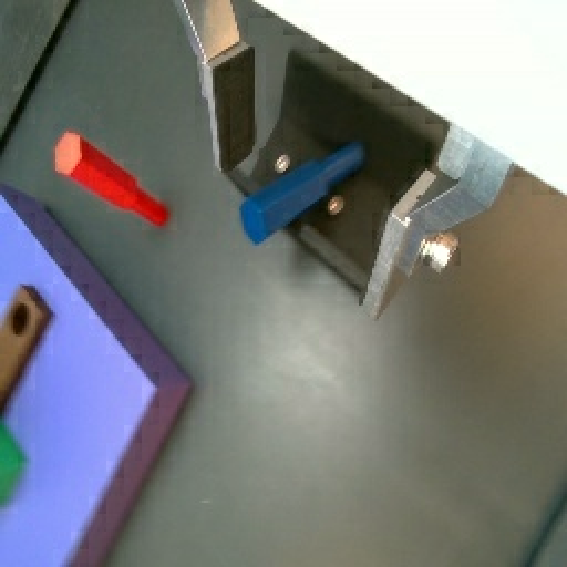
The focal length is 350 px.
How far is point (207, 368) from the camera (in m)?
0.284
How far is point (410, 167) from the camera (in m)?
0.234
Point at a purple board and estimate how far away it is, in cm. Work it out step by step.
Position in the image: (98, 399)
Edge pixels: (23, 377), (184, 377)
Size in pixels = 184 − 23 = 161 px
Actual size ≈ 12.4 cm
Distance from the camera = focal length × actual size / size in pixels = 350 × 12.4 / 161 = 27.0 cm
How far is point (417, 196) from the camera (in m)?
0.108
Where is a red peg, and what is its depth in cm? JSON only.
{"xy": [78, 160], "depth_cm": 21.6}
